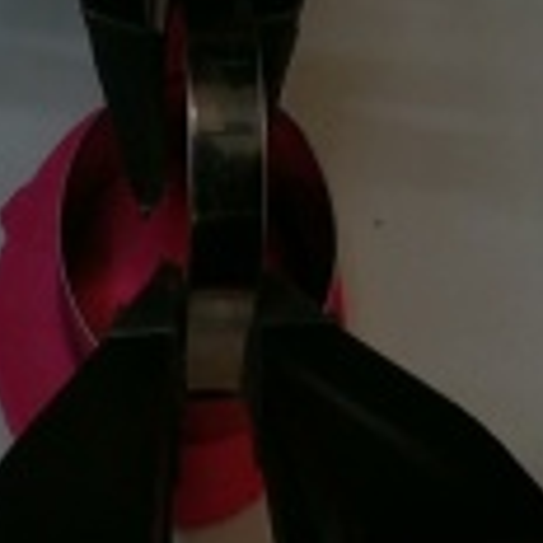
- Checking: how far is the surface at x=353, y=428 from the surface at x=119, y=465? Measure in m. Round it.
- approximately 0.03 m
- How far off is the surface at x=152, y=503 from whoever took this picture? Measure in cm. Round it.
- approximately 9 cm
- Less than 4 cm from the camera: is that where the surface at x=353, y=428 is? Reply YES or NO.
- NO
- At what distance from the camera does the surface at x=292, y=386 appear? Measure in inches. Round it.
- approximately 4 in
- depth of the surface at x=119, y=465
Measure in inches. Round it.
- approximately 4 in
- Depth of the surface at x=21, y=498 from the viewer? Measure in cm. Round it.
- approximately 8 cm
